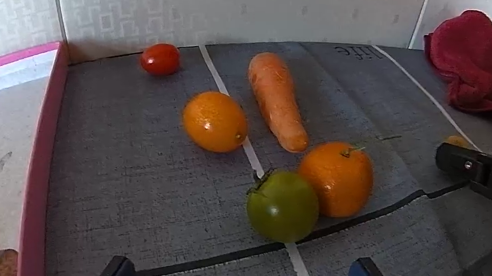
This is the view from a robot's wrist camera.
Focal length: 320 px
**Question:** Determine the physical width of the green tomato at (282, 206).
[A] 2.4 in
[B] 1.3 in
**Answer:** [B]

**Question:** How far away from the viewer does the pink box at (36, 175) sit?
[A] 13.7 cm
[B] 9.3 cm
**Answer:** [A]

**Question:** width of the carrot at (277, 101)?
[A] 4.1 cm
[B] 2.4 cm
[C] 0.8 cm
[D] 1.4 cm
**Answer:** [B]

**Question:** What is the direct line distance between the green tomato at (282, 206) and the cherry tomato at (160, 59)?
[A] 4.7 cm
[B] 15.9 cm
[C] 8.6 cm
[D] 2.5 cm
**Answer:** [B]

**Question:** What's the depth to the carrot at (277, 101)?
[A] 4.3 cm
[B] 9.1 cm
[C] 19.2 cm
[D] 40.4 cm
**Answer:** [C]

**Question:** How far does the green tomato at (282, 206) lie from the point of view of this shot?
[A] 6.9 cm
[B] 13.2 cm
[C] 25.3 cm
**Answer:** [B]

